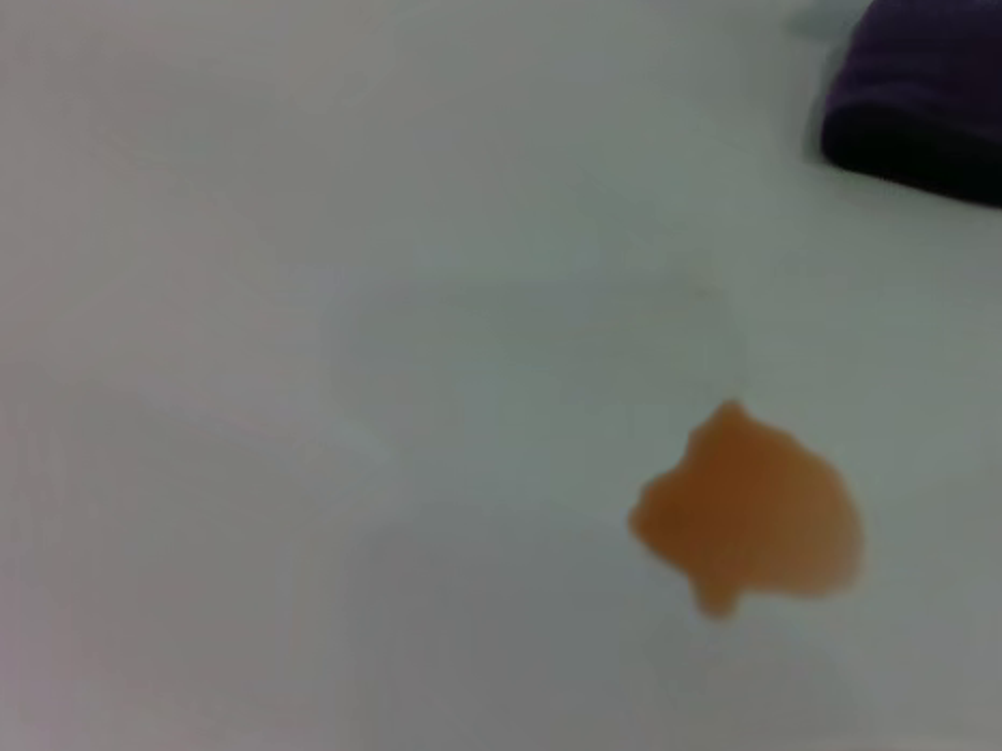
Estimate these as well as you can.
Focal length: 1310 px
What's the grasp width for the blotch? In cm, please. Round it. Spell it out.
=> five centimetres
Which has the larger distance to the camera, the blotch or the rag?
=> the rag
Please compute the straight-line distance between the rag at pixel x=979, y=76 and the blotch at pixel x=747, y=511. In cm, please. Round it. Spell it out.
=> sixteen centimetres
